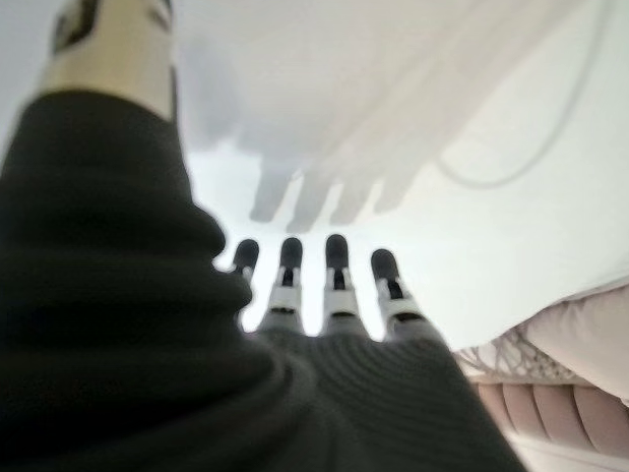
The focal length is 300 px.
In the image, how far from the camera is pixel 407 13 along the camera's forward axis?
126 millimetres

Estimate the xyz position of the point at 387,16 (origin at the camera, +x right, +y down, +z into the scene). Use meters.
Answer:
(0.030, -0.089, 0.126)

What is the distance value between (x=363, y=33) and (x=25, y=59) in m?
0.160

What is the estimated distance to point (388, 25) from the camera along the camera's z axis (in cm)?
12.8

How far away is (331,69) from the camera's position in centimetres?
13.9

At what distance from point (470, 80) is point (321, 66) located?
72mm

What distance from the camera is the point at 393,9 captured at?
0.408ft

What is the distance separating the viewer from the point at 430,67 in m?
0.143

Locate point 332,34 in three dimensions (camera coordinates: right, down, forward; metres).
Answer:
(0.008, -0.085, 0.128)

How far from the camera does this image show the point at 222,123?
15.4 centimetres

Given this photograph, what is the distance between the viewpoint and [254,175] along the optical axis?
0.588ft

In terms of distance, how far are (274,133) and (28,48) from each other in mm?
123

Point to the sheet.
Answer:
[419, 110]

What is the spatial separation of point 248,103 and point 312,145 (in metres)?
0.041

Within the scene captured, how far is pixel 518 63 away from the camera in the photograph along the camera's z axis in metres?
0.146
